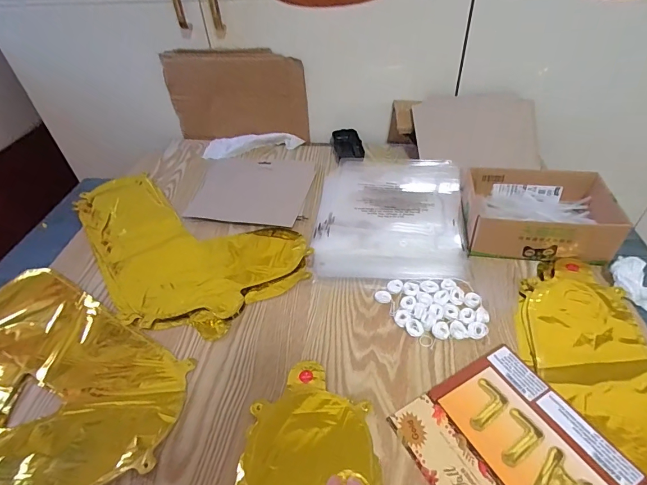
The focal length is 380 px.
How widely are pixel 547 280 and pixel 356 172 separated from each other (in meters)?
0.36

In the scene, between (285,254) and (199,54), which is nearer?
(285,254)

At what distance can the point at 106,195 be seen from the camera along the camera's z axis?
0.70 metres

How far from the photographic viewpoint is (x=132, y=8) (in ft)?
4.10

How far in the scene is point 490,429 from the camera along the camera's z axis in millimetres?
364

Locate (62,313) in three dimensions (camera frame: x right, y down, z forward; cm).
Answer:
(-34.3, 9.3, 49.6)

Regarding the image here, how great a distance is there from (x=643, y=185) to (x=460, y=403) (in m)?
0.77

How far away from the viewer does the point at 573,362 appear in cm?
40.7

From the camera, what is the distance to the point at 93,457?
14.32 inches

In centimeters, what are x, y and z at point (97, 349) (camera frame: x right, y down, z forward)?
(-26.9, 12.8, 45.0)

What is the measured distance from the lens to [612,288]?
470mm

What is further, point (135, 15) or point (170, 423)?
point (135, 15)

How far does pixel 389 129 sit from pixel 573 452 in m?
0.63

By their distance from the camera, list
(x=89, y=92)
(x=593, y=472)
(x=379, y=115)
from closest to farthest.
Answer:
1. (x=593, y=472)
2. (x=379, y=115)
3. (x=89, y=92)

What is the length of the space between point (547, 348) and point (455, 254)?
0.529 ft

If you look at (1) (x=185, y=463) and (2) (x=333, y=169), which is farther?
(2) (x=333, y=169)

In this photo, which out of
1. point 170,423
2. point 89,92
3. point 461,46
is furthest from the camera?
point 89,92

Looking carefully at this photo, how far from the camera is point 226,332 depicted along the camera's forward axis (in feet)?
1.54

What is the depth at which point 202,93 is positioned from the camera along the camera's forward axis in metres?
0.80

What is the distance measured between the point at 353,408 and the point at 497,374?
0.16 meters

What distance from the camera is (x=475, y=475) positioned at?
0.34 metres

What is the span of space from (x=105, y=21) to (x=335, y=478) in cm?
144.3

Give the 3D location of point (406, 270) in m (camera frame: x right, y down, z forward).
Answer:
(0.114, 0.038, 0.519)
